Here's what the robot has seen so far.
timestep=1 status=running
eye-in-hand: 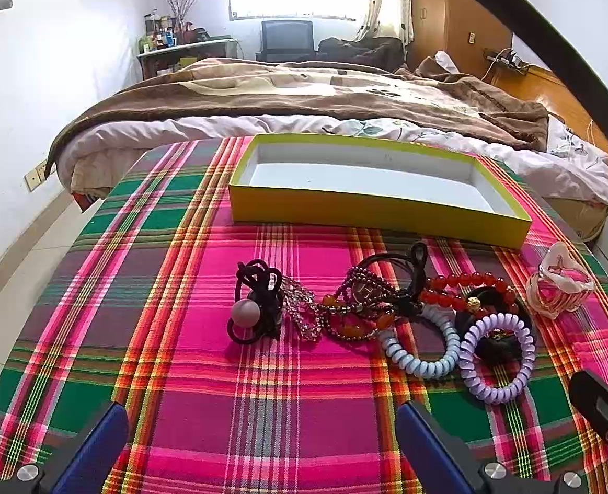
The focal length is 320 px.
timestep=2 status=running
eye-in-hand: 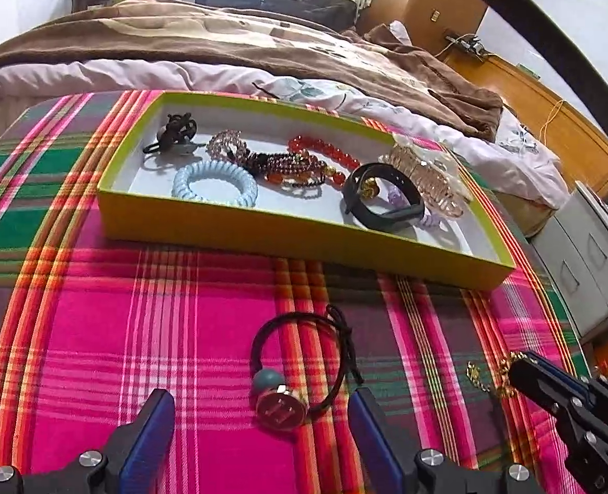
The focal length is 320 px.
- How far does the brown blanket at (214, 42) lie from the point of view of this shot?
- The camera is 0.702 meters from the brown blanket at (214, 42).
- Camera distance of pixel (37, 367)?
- It's 0.096 meters away.
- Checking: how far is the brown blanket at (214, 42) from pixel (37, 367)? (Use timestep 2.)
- Roughly 0.858 meters in a straight line.
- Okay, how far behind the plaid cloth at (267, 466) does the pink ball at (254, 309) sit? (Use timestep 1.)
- Something like 0.046 meters.
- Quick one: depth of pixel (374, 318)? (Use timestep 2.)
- 0.174 meters.
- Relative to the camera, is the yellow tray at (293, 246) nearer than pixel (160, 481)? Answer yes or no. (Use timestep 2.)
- no
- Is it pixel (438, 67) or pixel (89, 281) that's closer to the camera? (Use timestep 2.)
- I'd say pixel (89, 281).
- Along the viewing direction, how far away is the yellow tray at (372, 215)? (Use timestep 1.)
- The yellow tray at (372, 215) sits about 0.261 meters away.
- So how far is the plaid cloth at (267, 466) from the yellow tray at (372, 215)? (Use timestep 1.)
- The distance is about 0.202 meters.
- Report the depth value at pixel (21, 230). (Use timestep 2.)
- It's about 0.139 meters away.
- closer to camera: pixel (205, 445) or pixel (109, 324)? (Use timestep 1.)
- Pixel (205, 445), I think.
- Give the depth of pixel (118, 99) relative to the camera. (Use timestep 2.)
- Maybe 0.277 meters.
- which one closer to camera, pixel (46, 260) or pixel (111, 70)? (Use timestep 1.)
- Should be pixel (46, 260).
